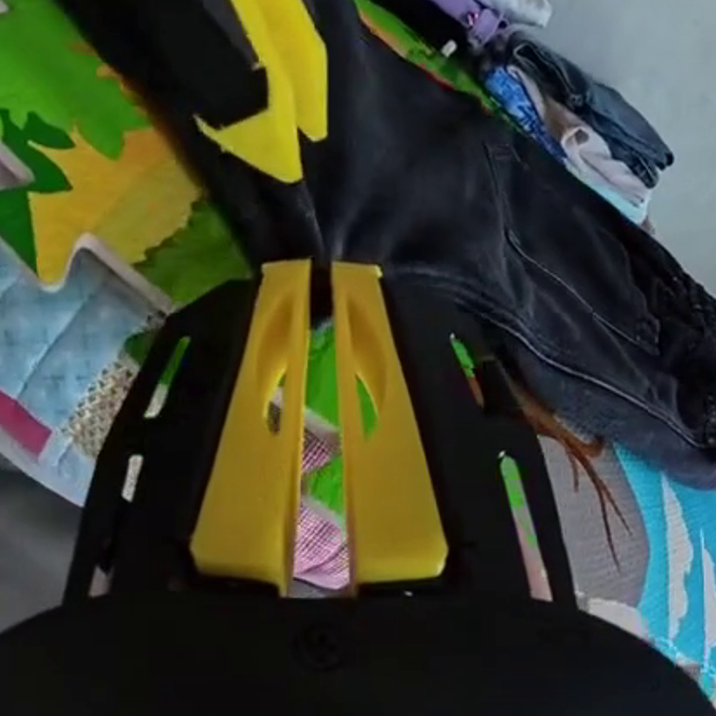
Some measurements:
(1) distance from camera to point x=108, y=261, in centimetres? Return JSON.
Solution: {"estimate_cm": 15.6}
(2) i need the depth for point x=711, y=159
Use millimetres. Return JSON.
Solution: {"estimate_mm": 858}
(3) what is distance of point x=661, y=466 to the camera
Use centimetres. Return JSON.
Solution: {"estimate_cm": 31.0}
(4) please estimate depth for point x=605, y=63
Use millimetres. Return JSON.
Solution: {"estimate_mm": 793}
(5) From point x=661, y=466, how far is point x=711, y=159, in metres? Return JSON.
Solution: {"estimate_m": 0.929}
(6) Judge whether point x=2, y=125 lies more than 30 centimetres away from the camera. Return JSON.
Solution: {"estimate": false}
